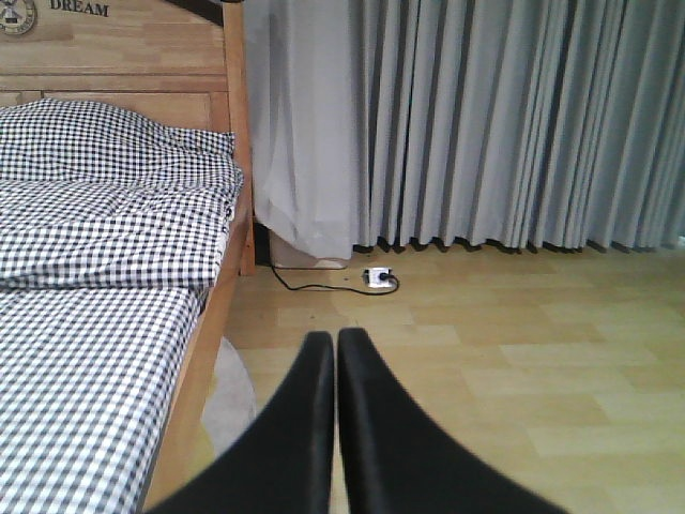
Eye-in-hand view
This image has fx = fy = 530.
Which sits further from the lens, the spot at (182, 438) or the spot at (642, 157)?
The spot at (642, 157).
Does the spot at (40, 27) lie farther from the camera than the spot at (652, 180)? Reply YES or NO.
NO.
Give the depth of the spot at (527, 35) relative to the camera.
214 cm.
